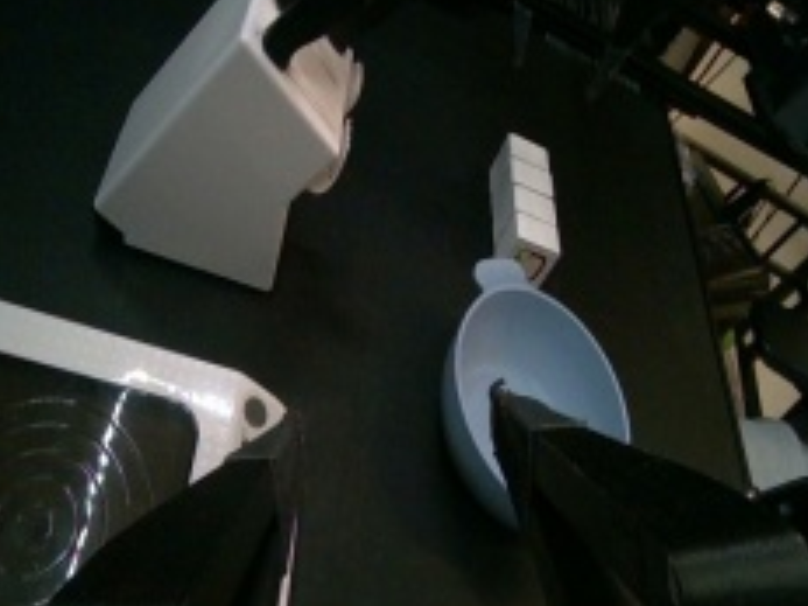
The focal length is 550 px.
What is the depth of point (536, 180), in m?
0.439
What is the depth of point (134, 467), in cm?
26.2
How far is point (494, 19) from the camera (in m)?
0.577
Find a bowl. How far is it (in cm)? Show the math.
Location: (515, 334)
Edges: (446, 436), (586, 326)
Span in the image = sqrt((586 - 446)^2 + (436 - 326)^2) = 178 px
True span: about 11.4 cm
Depth = focal length * true span / span in the image = 550 * 11.4 / 178 = 35.2 cm
